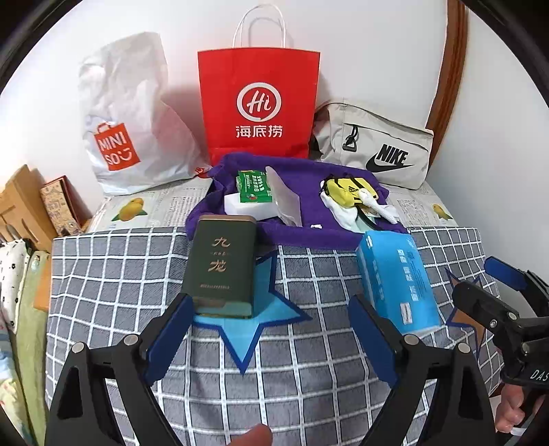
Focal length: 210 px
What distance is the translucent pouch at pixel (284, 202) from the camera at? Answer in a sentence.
The estimated depth of the translucent pouch at pixel (284, 202) from the camera is 32.9cm.

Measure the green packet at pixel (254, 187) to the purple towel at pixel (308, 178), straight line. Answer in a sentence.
The real-world distance between the green packet at pixel (254, 187) and the purple towel at pixel (308, 178) is approximately 14.7cm.

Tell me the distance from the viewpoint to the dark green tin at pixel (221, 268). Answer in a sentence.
The dark green tin at pixel (221, 268) is at a depth of 22.5cm.

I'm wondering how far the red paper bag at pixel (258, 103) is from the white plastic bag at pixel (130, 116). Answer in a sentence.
The direct distance between the white plastic bag at pixel (130, 116) and the red paper bag at pixel (258, 103) works out to 24.1cm.

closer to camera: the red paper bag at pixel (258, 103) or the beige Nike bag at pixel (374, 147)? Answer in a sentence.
Of the two, the red paper bag at pixel (258, 103) and the beige Nike bag at pixel (374, 147), the one nearest the camera is the red paper bag.

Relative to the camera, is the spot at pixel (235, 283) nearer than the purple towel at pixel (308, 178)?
yep

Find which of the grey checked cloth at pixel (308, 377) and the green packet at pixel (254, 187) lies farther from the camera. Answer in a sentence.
Of the pair the grey checked cloth at pixel (308, 377) and the green packet at pixel (254, 187), the one farther out is the green packet.

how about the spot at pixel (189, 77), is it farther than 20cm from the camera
yep

